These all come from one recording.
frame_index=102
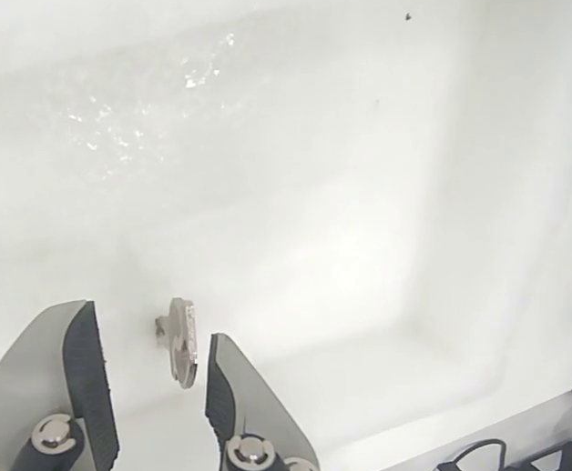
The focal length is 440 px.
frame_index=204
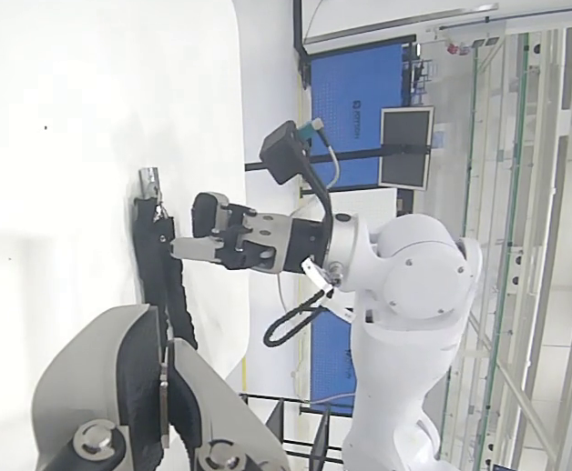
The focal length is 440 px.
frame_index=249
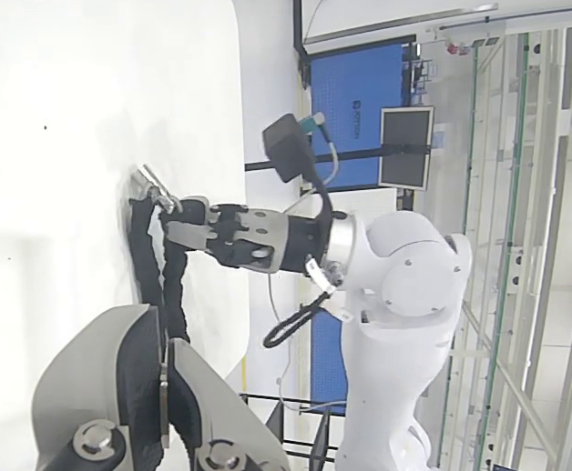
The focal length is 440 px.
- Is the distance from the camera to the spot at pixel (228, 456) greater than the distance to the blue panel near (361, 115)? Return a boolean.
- false
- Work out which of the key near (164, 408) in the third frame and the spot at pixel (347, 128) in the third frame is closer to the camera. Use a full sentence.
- Between the key near (164, 408) in the third frame and the spot at pixel (347, 128) in the third frame, the one that comes first in depth is the key near (164, 408) in the third frame.
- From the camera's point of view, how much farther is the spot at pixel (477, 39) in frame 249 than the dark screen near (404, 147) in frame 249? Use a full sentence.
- From the viewpoint, the spot at pixel (477, 39) in frame 249 is farther than the dark screen near (404, 147) in frame 249 by approximately 172.7 centimetres.
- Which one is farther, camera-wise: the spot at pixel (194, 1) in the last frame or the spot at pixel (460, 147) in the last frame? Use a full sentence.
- When the spot at pixel (194, 1) in the last frame and the spot at pixel (460, 147) in the last frame are compared by camera distance, the farther is the spot at pixel (460, 147) in the last frame.
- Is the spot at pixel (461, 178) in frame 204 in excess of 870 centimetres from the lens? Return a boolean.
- false
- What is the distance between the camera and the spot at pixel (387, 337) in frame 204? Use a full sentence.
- The z-distance from the camera to the spot at pixel (387, 337) in frame 204 is 47.3 centimetres.
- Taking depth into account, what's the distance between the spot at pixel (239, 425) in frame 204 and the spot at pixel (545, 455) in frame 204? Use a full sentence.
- The actual distance between the spot at pixel (239, 425) in frame 204 and the spot at pixel (545, 455) in frame 204 is close to 609.9 centimetres.
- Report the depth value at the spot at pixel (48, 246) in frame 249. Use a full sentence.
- The estimated depth of the spot at pixel (48, 246) in frame 249 from the camera is 30.3 centimetres.
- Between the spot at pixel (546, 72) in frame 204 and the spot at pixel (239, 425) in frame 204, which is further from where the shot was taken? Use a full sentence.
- Looking at the spot at pixel (239, 425) in frame 204 and the spot at pixel (546, 72) in frame 204, the one further back is the spot at pixel (546, 72) in frame 204.
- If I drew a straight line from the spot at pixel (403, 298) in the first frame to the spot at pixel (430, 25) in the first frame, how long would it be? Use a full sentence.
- The distance of the spot at pixel (403, 298) in the first frame from the spot at pixel (430, 25) in the first frame is about 10.6 centimetres.
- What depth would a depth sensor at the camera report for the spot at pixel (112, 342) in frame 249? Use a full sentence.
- The spot at pixel (112, 342) in frame 249 has a depth from the camera of 10.4 centimetres.
